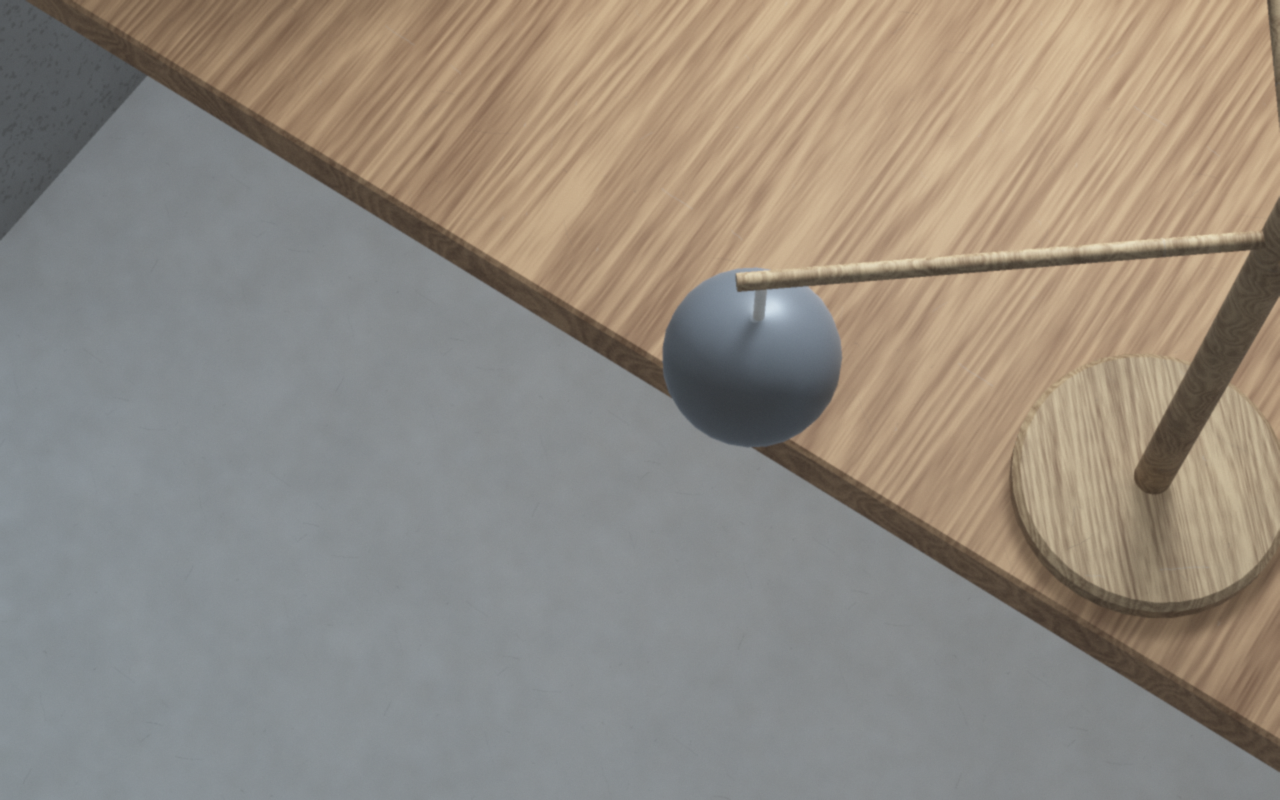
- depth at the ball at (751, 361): 709 millimeters
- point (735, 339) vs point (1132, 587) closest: point (735, 339)
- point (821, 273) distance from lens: 686 millimeters
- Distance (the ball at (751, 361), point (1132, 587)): 244 millimeters
